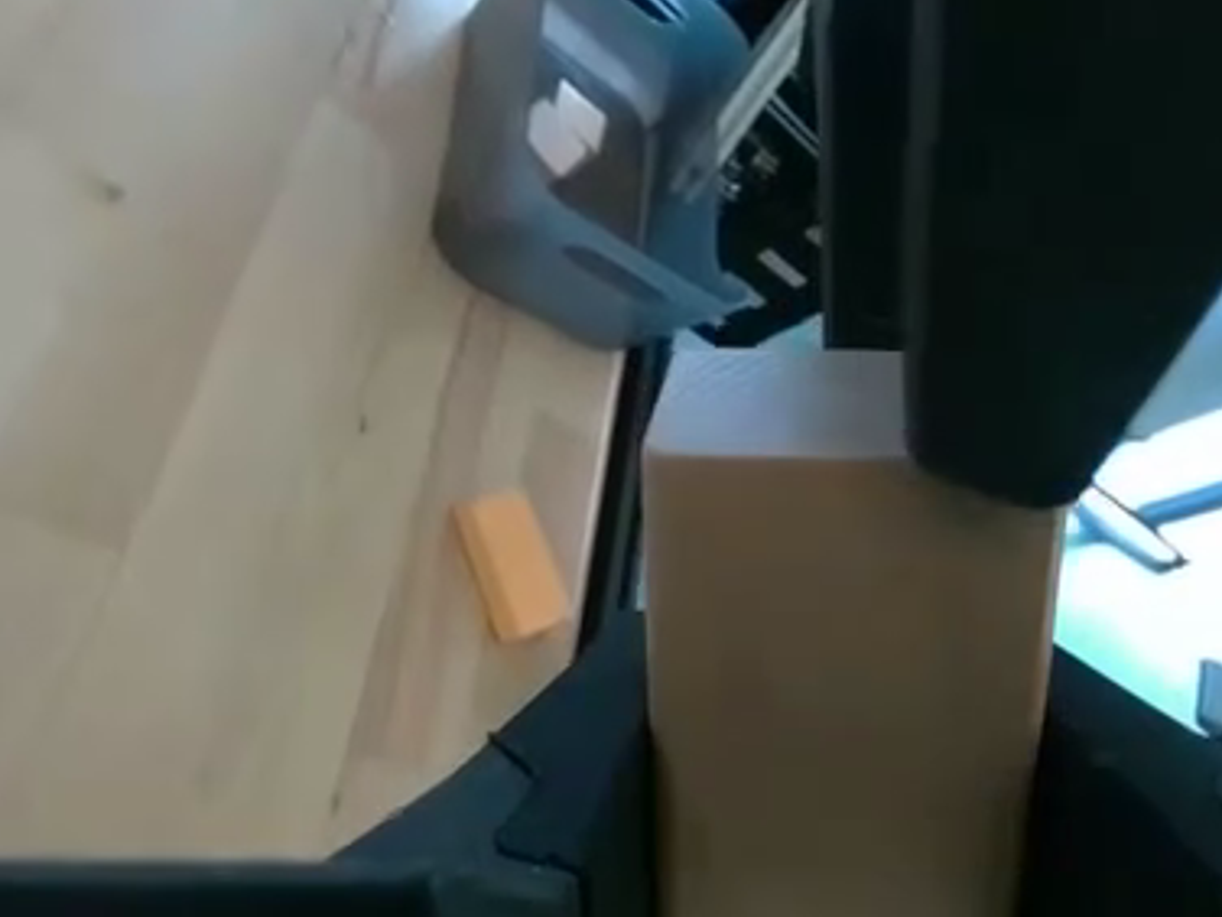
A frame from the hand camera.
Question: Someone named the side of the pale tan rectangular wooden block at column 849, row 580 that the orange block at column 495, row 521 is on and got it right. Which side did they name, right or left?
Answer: left

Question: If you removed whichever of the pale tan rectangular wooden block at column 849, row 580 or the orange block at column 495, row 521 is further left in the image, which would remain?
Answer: the pale tan rectangular wooden block

